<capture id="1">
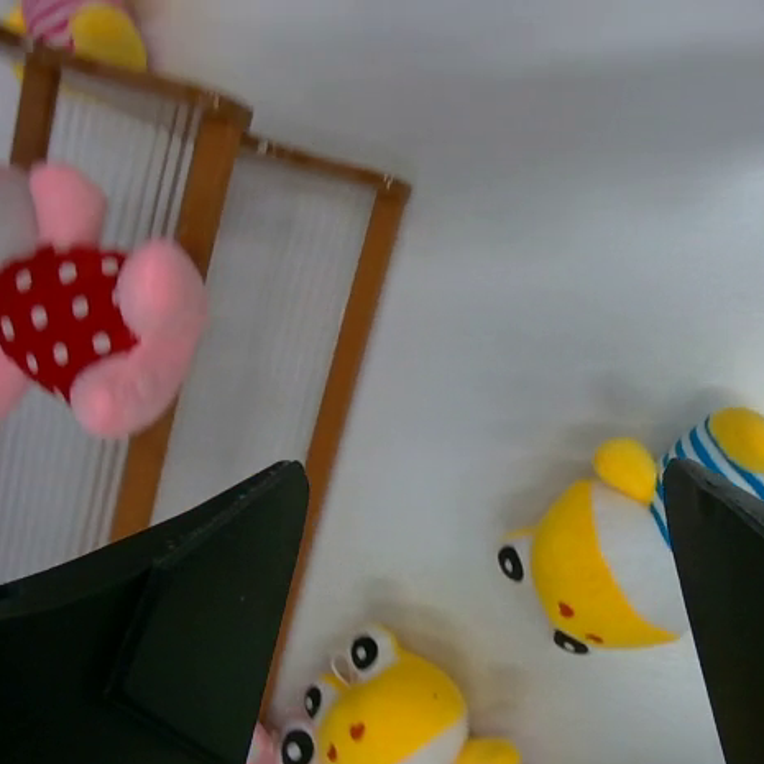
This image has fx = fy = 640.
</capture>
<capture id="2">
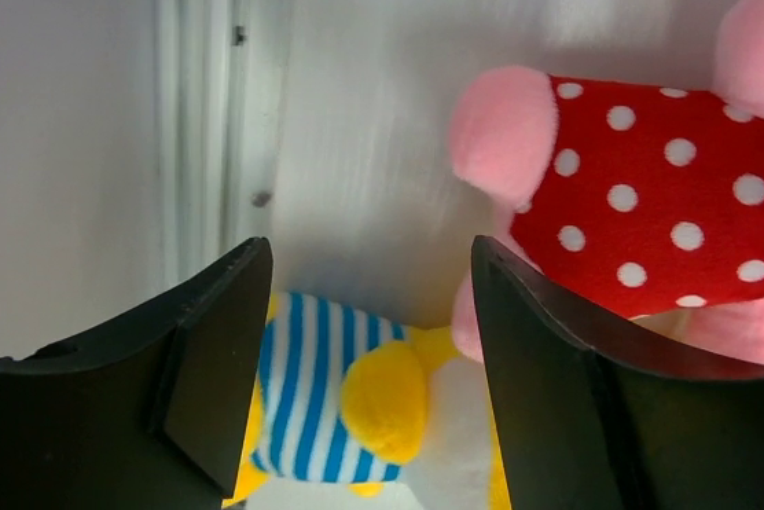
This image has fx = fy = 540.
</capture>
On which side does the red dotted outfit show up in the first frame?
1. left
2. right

1. left

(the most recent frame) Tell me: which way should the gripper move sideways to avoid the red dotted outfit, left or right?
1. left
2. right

1. left

